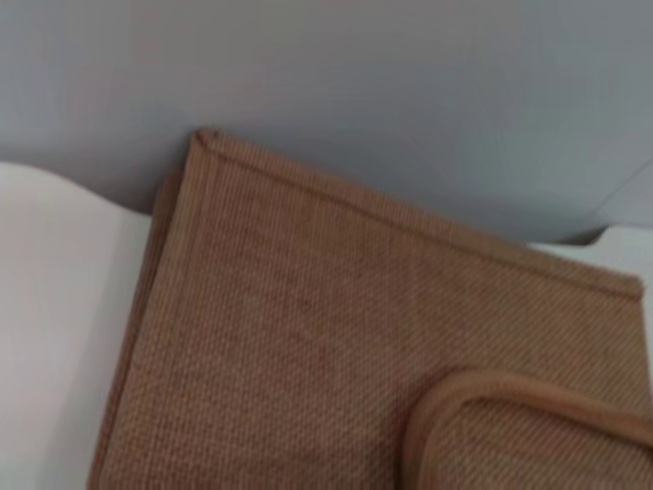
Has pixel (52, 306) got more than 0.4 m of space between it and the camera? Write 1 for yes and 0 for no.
0

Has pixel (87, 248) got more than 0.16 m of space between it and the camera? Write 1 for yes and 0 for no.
1

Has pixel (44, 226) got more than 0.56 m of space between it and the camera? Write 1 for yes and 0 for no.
0

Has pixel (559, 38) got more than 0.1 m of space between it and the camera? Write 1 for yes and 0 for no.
1

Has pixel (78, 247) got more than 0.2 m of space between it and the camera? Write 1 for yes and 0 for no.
1

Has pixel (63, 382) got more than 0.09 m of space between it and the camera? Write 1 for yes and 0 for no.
1

